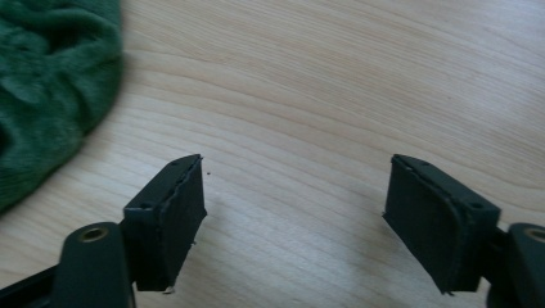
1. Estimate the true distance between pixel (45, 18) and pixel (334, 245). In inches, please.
6.9in.
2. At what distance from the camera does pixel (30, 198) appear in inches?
4.4in.
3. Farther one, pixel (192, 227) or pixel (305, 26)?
Pixel (305, 26).
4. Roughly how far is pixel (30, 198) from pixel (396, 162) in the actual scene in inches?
5.5in.
